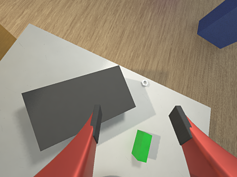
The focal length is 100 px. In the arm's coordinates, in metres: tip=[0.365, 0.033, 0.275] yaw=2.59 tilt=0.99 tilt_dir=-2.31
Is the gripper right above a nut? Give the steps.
Nut: pixel (143, 84)
Spot straight below the gripper: (108, 107)
Gap right in the image: about 0.162 m
Gap up in the image: about 0.100 m
Image right, in the arm's axes = (cos(yaw), sin(yaw)) = (cos(2.59), sin(2.59)) = (-0.852, 0.524)
Image up, in the arm's axes = (-sin(yaw), cos(yaw)) = (-0.524, -0.852)
Move = gap right * image right + gap up * image up = 0.162 * (-0.852, 0.524) + 0.100 * (-0.524, -0.852) = (-0.190, 0.000) m
New position = tip + move = (0.365, 0.033) + (-0.190, 0.000) = (0.175, 0.033) m
Distance to move = sqrt((-0.190)^2 + 0.000^2) = 0.190 m
Lined up (within 0.02 m)? 0.190 >= 0.02, so no
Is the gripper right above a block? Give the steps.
Block: pixel (141, 146)
Spot straight below the gripper: (108, 107)
Gap right in the image: about 0.127 m
Gap up in the image: about -0.127 m
Image right, in the arm's axes = (cos(yaw), sin(yaw)) = (cos(2.59), sin(2.59)) = (-0.852, 0.524)
Image up, in the arm's axes = (-sin(yaw), cos(yaw)) = (-0.524, -0.852)
Move = gap right * image right + gap up * image up = 0.127 * (-0.852, 0.524) + (-0.127) * (-0.524, -0.852) = (-0.042, 0.175) m
New position = tip + move = (0.365, 0.033) + (-0.042, 0.175) = (0.323, 0.208) m
Distance to move = sqrt((-0.042)^2 + 0.175^2) = 0.180 m
Lined up (within 0.02 m)? 0.180 >= 0.02, so no
